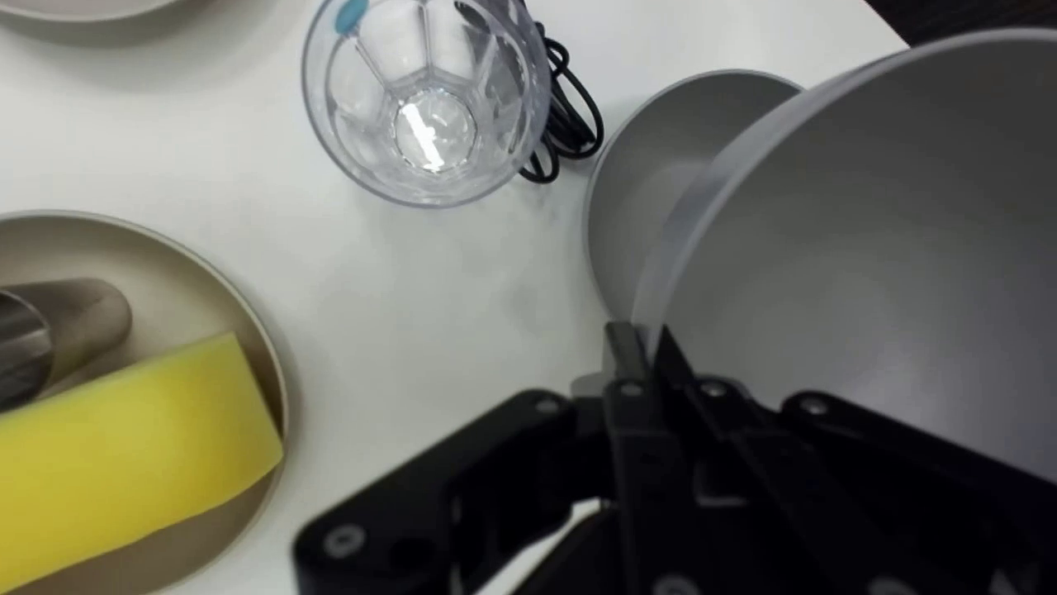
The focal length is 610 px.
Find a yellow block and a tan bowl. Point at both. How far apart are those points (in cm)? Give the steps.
Yellow block: at (134, 451), depth ≈ 25.2 cm
Tan bowl: at (60, 245), depth ≈ 33.7 cm
Gap across the image ≈ 13.4 cm
Depth gap = 33.7 − 25.2 = 8.5 cm
Distance = √(gap across the image² + depth gap²) = √(13.4² + 8.5²) = 15.9 cm
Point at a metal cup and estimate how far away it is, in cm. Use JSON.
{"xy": [63, 316], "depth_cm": 29.4}
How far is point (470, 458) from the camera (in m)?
0.103
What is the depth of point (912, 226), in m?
0.202
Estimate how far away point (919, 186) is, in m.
0.191
